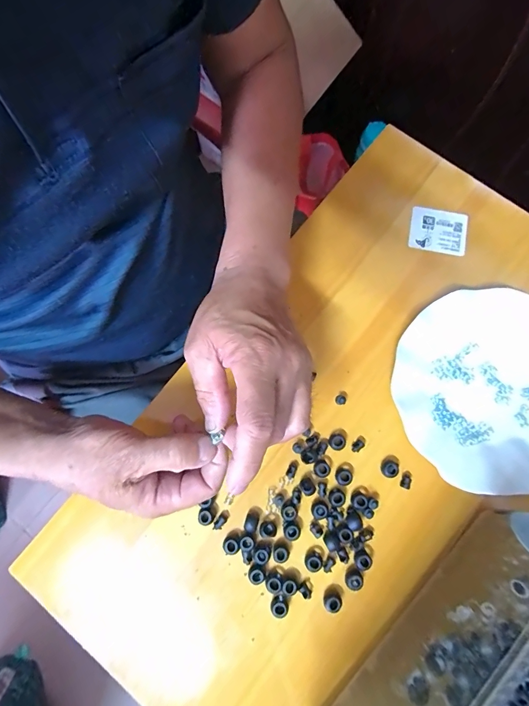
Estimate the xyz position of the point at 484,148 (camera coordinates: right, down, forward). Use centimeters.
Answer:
(40.9, -38.0, 64.9)

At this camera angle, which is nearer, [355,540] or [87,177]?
[87,177]

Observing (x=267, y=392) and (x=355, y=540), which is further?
(x=355, y=540)

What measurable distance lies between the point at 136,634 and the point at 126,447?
192mm

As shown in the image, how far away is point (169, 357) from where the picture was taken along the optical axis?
1.364ft

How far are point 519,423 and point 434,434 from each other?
8.6 centimetres

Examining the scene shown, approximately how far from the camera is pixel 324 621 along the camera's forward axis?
30.3 cm

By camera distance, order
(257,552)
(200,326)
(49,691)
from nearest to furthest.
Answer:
(200,326) < (257,552) < (49,691)

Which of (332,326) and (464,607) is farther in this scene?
(332,326)

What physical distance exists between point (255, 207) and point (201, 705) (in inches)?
15.97

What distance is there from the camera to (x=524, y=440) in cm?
32.5

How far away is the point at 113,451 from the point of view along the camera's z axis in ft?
0.76

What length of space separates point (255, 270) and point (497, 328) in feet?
0.82

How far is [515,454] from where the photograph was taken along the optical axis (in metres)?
0.32

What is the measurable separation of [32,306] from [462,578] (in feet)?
1.26

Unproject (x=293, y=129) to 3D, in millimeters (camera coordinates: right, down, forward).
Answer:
(26, -195, 306)

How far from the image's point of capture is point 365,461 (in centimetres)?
32.9

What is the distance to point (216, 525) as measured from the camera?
0.31 meters

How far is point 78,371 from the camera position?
41.0cm

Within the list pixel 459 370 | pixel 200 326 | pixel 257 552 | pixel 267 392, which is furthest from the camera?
pixel 459 370

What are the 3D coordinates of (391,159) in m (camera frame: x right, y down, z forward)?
(0.138, -0.211, 0.381)

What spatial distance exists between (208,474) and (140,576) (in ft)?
0.47

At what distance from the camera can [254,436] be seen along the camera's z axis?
0.20 metres
